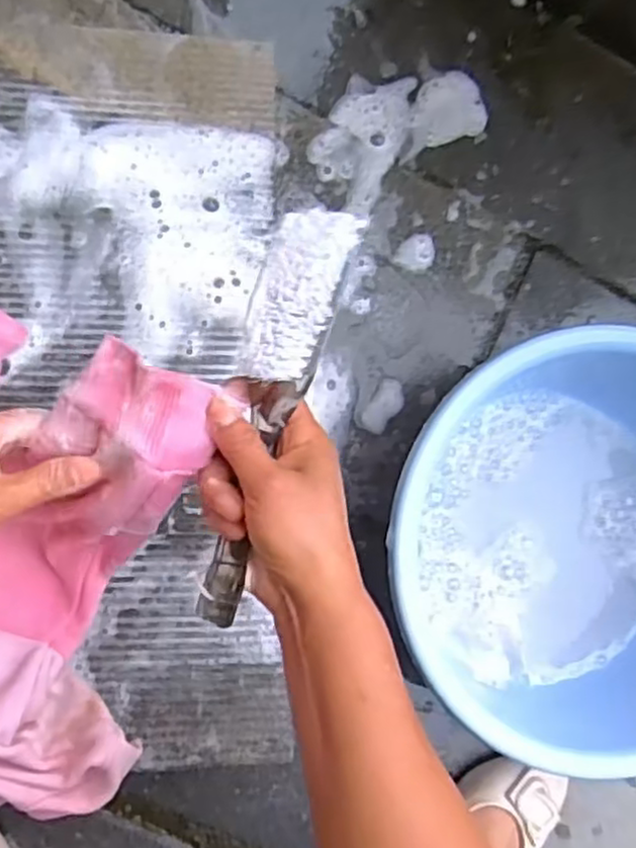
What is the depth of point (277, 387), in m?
0.380
